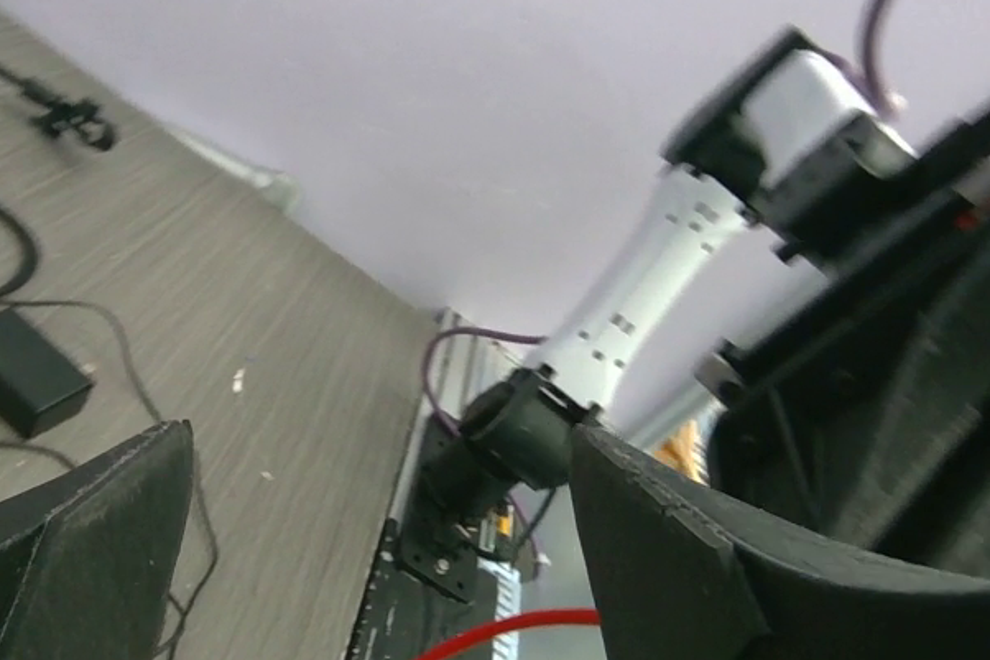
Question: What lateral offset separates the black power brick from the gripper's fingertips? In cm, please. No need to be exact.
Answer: Something like 22 cm to the left.

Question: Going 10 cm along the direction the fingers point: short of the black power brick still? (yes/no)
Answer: Yes.

